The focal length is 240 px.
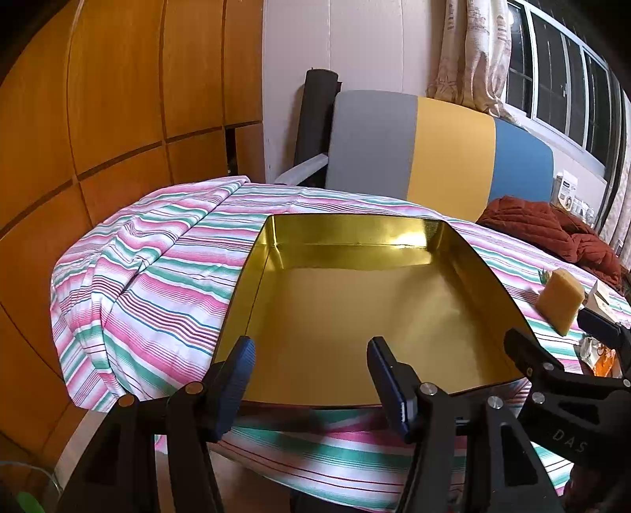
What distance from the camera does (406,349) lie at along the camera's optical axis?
21.4cm

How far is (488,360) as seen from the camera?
0.618ft

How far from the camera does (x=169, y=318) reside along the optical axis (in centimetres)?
23.7

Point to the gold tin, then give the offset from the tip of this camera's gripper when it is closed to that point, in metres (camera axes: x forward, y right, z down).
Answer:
(355, 299), offset (0.139, 0.050, -0.008)

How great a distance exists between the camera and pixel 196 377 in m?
0.186

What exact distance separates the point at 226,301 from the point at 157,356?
0.101m

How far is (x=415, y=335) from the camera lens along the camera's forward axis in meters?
0.226

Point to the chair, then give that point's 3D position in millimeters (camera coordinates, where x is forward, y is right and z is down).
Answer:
(434,157), at (820, 508, -488)

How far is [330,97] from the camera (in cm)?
93.5

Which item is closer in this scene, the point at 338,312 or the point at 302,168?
the point at 338,312

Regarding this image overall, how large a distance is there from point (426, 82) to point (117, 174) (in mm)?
1379

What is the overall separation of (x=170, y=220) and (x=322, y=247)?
30.3 centimetres

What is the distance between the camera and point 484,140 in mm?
704

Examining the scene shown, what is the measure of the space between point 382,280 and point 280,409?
212mm

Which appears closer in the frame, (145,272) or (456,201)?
(145,272)

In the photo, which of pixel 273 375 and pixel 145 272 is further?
pixel 145 272

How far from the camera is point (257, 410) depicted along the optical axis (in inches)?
5.10

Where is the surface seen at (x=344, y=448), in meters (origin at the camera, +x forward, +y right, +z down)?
(0.143, 0.025, 0.125)

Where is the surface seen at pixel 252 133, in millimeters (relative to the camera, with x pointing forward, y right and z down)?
(1164, -323, -801)
